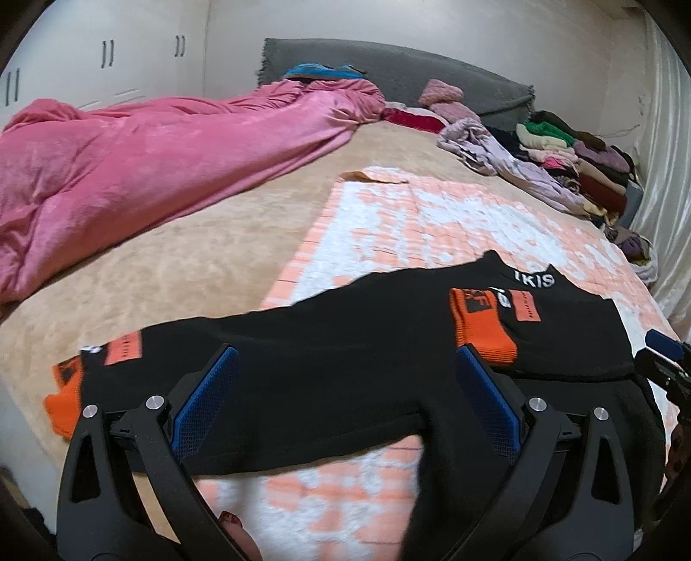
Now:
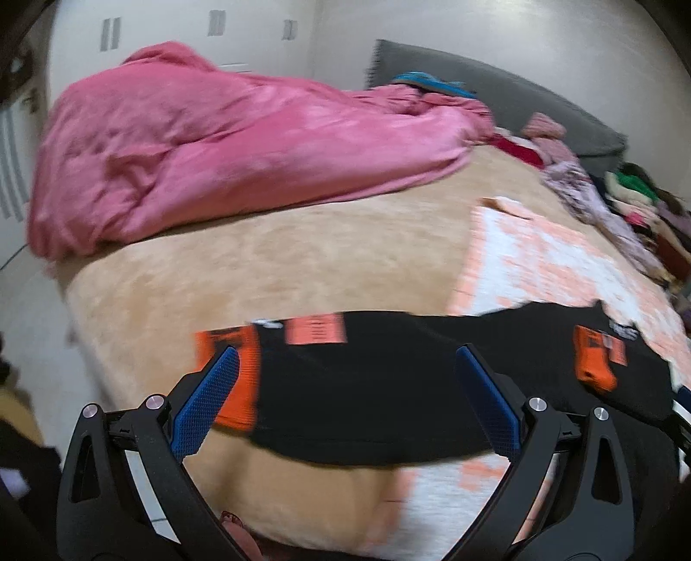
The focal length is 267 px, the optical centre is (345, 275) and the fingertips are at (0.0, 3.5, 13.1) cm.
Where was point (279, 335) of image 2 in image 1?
[97, 358]
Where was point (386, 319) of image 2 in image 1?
[179, 328]
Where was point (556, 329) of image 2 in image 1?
[419, 298]
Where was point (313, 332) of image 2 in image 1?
[122, 350]
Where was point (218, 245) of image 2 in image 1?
[79, 286]
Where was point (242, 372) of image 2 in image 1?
[74, 394]
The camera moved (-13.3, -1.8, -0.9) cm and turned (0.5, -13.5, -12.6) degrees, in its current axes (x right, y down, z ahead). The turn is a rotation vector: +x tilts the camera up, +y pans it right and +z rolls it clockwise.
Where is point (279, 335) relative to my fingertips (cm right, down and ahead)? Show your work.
Match in image 1: (97, 358)
Lens distortion: too large to triangulate
Depth ≈ 20.4 cm
Right of the camera ≈ -5.3 cm
Down from the camera ≈ 4.8 cm
Offset = (right, down, depth) − fingertips = (-5.3, 4.8, 20.4) − (0.0, 3.5, 13.1) = (-5.3, 1.3, 7.3) cm
Between the fingers? no
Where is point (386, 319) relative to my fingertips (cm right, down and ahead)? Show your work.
Match in image 1: (179, 328)
Lens distortion: too large to triangulate
Depth ≈ 22.4 cm
Right of the camera = (x − centre x) × depth / focal length = (386 − 345) × 22.4 / 267 = 3.4 cm
Down from the camera = (y − centre y) × depth / focal length = (319 − 275) × 22.4 / 267 = 3.7 cm
Offset = (right, down, depth) − fingertips = (3.4, 3.7, 22.4) − (0.0, 3.5, 13.1) = (3.4, 0.2, 9.3) cm
Between the fingers? no
